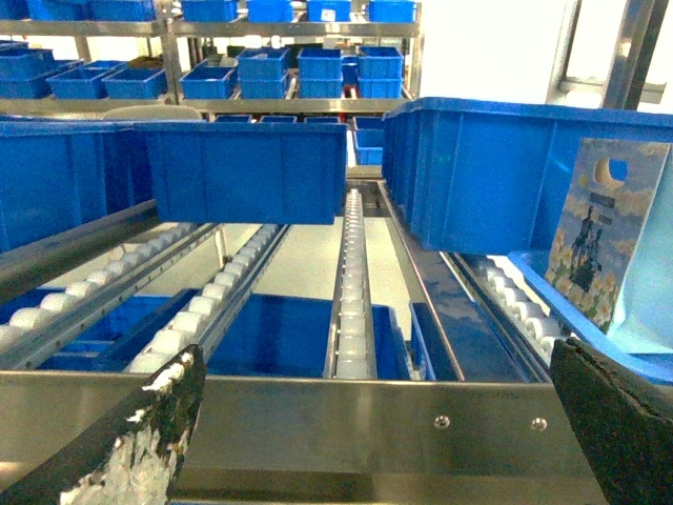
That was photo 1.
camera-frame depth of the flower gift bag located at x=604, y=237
33.5 cm

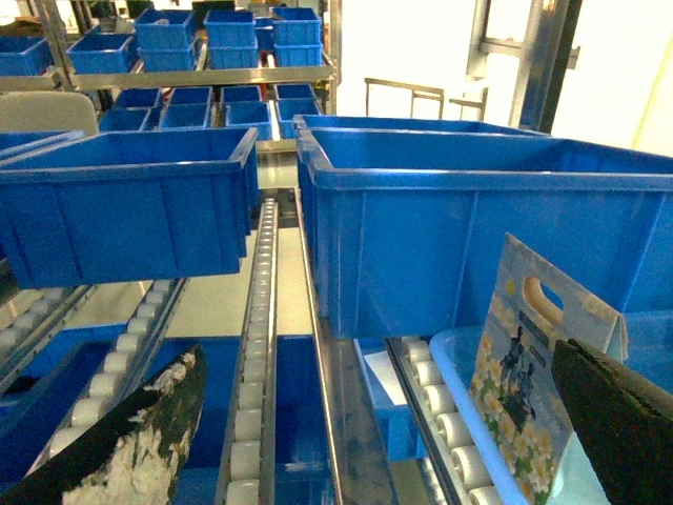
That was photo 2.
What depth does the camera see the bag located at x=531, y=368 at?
28.2 cm

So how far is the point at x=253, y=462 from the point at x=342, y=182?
23.0 cm

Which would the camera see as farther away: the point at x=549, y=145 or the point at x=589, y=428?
the point at x=549, y=145

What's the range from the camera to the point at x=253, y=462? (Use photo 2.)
32.4 cm

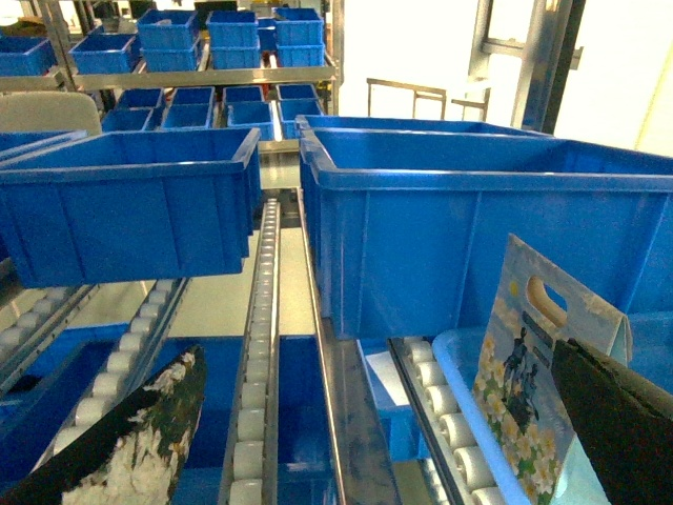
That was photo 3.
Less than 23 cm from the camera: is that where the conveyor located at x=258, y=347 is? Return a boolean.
false

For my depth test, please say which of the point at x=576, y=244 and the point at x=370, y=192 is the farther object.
the point at x=576, y=244

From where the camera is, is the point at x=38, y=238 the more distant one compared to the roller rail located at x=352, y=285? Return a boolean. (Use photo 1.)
true

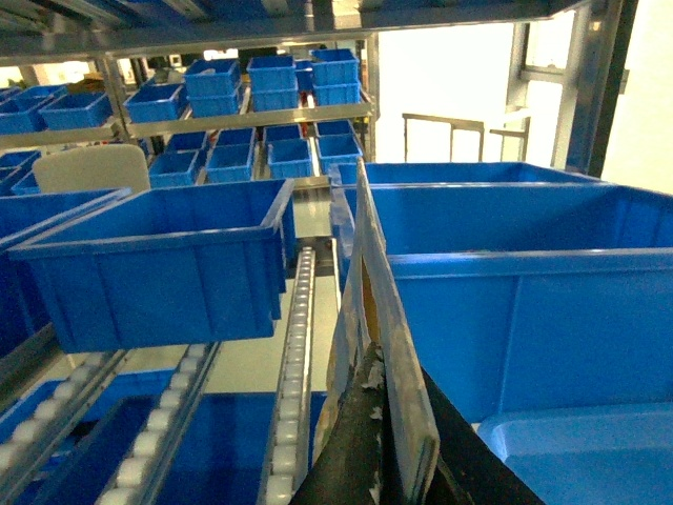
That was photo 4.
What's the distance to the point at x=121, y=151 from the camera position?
151.2 cm

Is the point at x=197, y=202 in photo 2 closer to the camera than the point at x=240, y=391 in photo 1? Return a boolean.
false

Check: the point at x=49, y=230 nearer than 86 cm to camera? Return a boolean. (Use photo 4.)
true

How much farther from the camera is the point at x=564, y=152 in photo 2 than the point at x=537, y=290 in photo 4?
36.8 cm

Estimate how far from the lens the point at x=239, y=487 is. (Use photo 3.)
30.1 cm

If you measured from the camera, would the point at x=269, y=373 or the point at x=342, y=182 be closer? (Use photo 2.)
the point at x=342, y=182

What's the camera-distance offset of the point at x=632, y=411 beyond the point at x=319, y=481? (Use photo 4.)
32.9 cm

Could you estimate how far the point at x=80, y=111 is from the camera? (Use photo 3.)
141.2 cm

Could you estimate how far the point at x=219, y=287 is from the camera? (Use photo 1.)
45.2 cm

